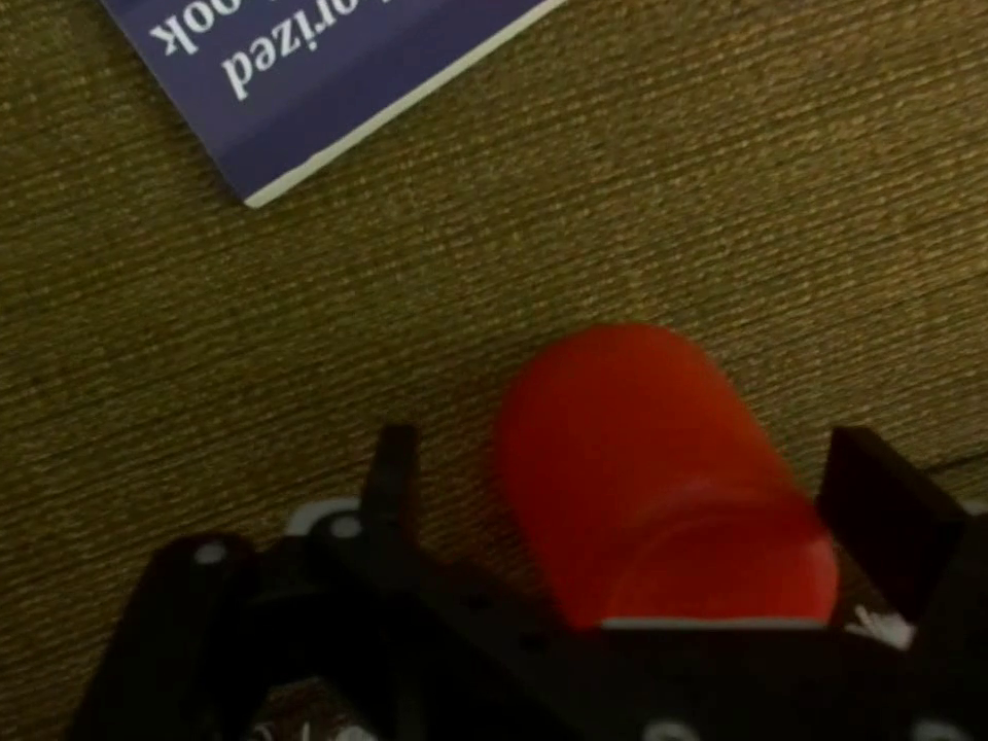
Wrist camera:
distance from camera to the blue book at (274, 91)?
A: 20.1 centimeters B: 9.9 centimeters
A
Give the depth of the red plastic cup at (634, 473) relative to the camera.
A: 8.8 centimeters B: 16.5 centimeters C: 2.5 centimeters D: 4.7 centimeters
B
